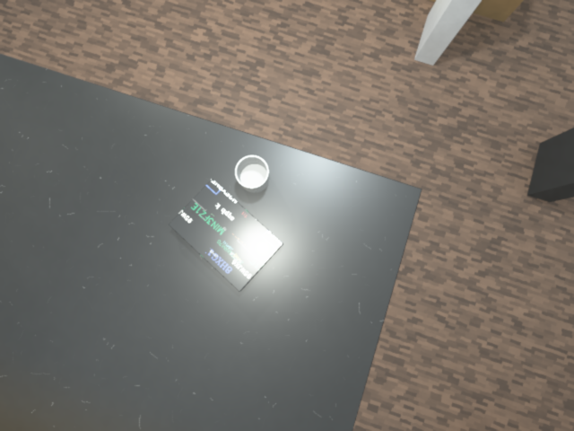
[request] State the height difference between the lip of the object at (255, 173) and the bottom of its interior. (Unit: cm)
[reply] 4
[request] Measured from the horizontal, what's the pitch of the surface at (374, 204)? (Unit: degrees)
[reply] 0
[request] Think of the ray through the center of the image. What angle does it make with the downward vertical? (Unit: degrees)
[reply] 7
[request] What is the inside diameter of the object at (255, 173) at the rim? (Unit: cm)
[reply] 6
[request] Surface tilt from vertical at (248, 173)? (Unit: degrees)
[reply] 89
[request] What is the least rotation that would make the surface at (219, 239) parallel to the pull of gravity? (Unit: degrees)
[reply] 90
